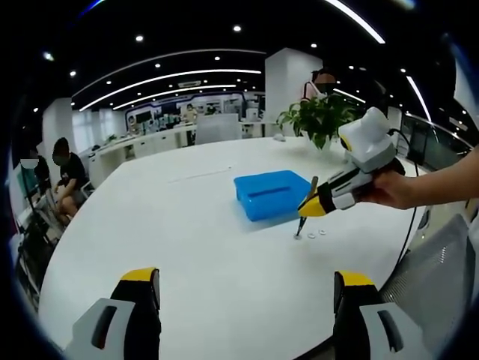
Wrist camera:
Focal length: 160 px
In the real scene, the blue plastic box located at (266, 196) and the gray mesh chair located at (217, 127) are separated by 128.5 cm, point to point.
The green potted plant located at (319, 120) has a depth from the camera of 56.3 cm.
